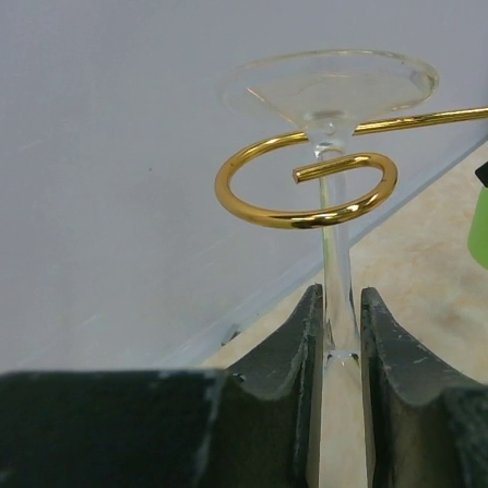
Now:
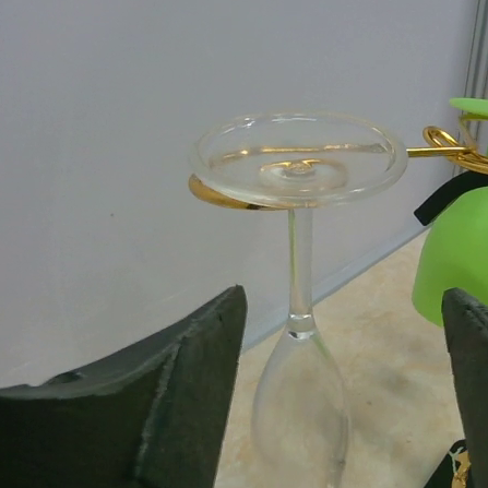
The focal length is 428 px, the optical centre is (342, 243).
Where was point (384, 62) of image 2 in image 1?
out of view
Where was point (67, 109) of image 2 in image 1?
[85, 59]
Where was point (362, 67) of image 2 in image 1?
out of view
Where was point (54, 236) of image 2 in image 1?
[95, 195]
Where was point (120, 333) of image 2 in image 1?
[174, 279]
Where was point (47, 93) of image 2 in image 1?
[60, 44]
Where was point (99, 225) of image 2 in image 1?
[138, 179]
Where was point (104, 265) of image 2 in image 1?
[149, 218]
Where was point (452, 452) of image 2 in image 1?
out of view
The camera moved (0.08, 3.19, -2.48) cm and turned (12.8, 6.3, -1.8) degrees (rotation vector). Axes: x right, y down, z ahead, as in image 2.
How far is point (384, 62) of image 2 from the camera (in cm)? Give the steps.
In image 1: out of view, so can't triangulate
Depth by eye ~ 57.1 cm
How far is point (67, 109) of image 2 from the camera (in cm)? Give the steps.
In image 1: (85, 59)
Lens distortion: small
With the camera's turn undone = (85, 59) rotated by (-12.8, -6.3, 1.8) degrees = (43, 147)
Parallax in y = 147 - 109 = 38 px
Pixels from centre = 147 - 243 = -96 px
Depth = (focal length * move down - pixels from centre * move ahead) / parallax = (428 * 3.19 - (-96) * (-2.48)) / 38 = (1365.32 - 238.08) / 38 = 1127.24 / 38 = 29.7 cm
